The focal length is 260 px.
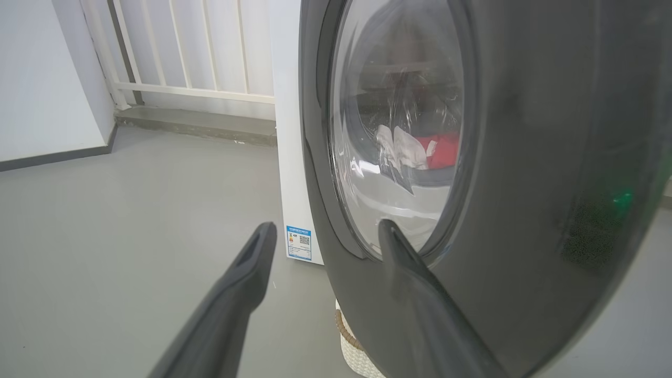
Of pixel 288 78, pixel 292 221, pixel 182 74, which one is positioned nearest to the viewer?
pixel 288 78

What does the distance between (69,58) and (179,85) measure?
437 mm

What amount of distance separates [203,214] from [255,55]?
757mm

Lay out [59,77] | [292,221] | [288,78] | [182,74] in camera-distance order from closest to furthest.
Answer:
[288,78] < [292,221] < [59,77] < [182,74]

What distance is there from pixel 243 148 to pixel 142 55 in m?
0.687

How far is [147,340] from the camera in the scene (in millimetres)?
464

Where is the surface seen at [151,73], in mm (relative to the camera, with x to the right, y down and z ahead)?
(-918, -633, 1219)

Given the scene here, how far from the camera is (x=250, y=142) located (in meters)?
1.195

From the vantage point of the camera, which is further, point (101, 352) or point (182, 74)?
point (182, 74)

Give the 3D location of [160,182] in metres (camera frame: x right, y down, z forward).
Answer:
(-0.615, -0.066, 0.873)

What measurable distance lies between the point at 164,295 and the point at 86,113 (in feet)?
3.045

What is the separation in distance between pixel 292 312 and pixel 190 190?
1.877 feet

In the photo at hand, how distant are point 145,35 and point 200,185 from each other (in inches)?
33.48

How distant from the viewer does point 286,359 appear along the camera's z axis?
47.9cm

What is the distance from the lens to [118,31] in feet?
3.628

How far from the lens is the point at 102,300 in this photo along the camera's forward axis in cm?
51.0

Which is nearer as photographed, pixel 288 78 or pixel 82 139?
pixel 288 78

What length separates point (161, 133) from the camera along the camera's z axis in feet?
3.965

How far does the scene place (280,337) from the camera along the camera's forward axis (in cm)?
51.1

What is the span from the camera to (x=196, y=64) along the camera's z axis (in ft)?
3.828

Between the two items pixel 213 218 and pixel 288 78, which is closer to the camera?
pixel 288 78

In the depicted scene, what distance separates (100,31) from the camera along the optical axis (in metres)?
1.072

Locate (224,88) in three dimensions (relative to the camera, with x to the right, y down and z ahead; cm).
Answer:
(-53.8, -54.2, 120.6)
